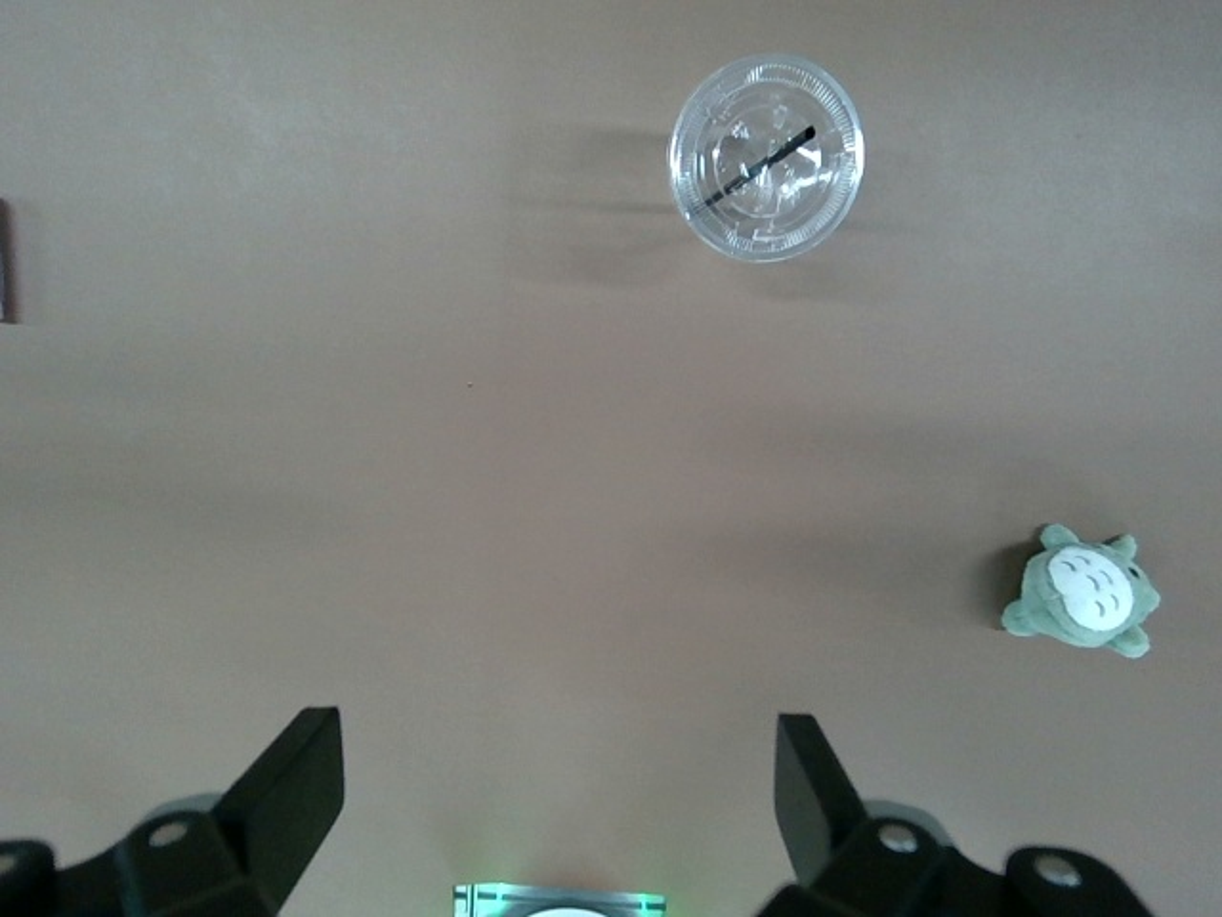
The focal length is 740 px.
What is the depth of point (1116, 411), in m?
0.556
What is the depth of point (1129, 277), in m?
0.527
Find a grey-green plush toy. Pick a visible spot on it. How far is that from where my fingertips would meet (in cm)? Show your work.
Where the fingertips would meet: at (567, 730), depth ≈ 16.4 cm
Grey-green plush toy: at (1089, 597), depth ≈ 52.6 cm
Forward = object depth − fingertip depth = 52.6 − 16.4 = 36.2 cm
Right of the fingertips ≈ 35.1 cm
Down from the fingertips ≈ 3.8 cm
Distance = √(forward² + right² + down²) = √(36.2² + 35.1² + 3.8²) = 50.6 cm
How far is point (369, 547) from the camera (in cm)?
58.1
